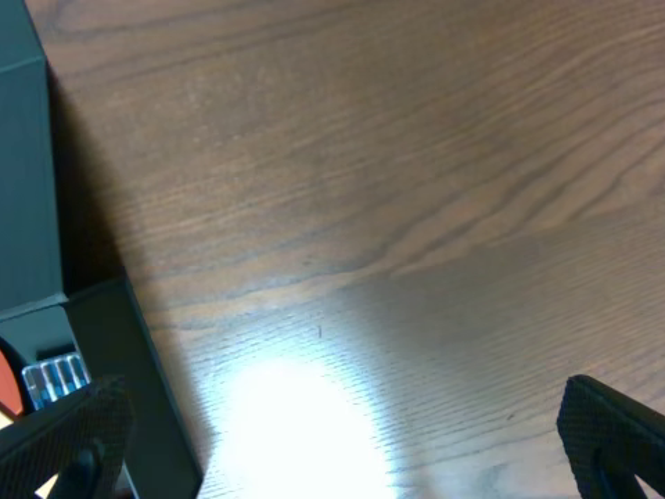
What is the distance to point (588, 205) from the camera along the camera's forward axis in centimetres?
34.1

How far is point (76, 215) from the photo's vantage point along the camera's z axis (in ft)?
1.116

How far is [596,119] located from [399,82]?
15.2cm

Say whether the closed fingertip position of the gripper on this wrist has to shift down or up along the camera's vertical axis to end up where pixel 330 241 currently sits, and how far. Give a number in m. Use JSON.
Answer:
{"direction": "up", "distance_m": 0.040}

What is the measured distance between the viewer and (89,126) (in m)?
0.331

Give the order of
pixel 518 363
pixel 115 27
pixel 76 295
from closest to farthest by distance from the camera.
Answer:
pixel 76 295 < pixel 115 27 < pixel 518 363

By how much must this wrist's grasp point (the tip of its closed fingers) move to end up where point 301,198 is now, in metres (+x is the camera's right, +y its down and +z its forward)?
(-0.025, -0.072, 0.244)

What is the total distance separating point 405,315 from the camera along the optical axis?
353 millimetres

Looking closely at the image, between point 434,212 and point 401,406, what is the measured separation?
0.521 ft

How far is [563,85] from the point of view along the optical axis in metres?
0.328

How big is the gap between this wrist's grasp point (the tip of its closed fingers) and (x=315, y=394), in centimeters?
28.0

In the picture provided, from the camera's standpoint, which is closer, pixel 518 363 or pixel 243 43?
pixel 243 43

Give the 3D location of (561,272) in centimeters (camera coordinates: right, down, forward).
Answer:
(18.0, 1.8, 34.9)

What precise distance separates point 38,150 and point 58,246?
73 mm

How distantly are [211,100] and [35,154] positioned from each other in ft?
0.396

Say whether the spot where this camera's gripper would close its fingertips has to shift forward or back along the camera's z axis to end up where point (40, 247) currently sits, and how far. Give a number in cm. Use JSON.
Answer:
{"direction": "forward", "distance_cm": 18.0}

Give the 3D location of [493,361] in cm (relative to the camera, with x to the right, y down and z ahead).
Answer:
(13.0, 9.0, 35.9)

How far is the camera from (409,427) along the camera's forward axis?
36.7 cm

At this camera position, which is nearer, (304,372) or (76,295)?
(76,295)

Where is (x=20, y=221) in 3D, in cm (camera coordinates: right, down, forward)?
(-19.5, -1.8, 28.3)

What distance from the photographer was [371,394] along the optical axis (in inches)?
14.26

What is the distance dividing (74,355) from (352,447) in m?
0.227

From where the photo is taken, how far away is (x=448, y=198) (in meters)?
0.340

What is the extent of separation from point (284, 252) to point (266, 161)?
7.0cm

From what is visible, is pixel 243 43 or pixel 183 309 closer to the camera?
pixel 243 43

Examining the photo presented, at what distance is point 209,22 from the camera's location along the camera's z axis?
321 millimetres

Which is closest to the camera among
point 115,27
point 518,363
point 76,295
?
point 76,295
